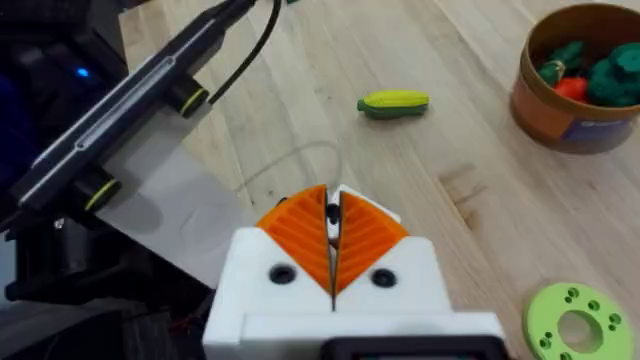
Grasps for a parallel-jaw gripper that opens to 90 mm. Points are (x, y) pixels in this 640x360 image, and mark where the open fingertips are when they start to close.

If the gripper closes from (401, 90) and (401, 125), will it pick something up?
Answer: Yes

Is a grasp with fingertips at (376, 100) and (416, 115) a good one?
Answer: No

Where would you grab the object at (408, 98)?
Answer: [[389, 87], [400, 131]]

